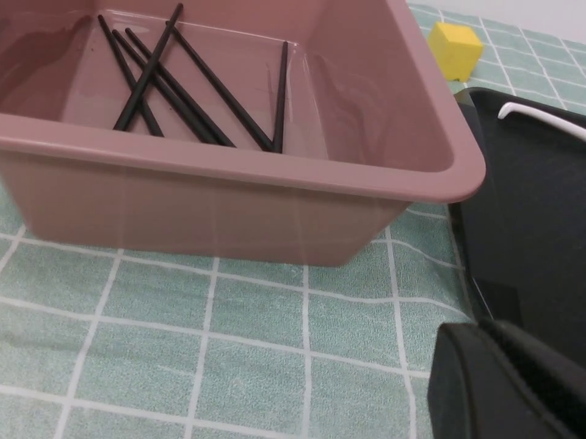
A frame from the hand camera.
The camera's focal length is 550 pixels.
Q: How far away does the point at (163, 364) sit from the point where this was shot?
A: ~23.0 cm
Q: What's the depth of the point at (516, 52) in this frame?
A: ~58.5 cm
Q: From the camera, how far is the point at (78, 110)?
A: ~33.2 cm
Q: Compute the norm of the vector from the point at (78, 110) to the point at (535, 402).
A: ~31.1 cm
